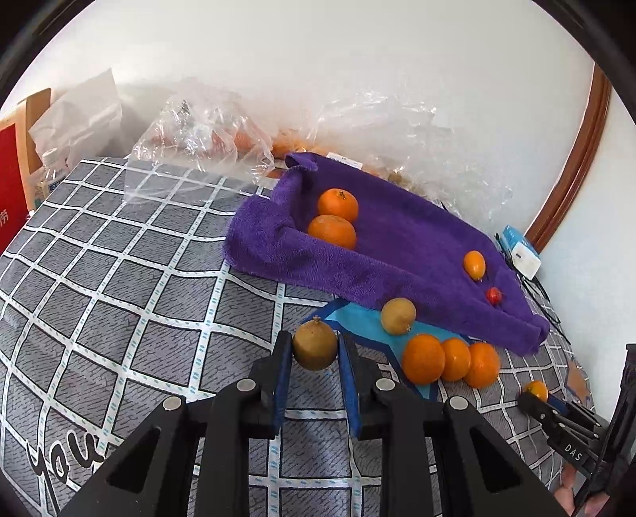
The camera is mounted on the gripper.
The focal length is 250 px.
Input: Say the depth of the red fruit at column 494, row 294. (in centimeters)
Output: 24.5 cm
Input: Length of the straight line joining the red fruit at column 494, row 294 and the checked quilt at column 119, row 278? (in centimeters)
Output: 37.7 cm
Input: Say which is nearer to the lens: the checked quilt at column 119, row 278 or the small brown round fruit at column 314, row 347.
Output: the small brown round fruit
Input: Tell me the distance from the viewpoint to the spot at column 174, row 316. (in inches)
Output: 5.1 in
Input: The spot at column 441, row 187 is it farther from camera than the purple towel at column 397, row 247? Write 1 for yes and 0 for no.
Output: 1
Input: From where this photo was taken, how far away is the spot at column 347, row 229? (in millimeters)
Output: 192 mm
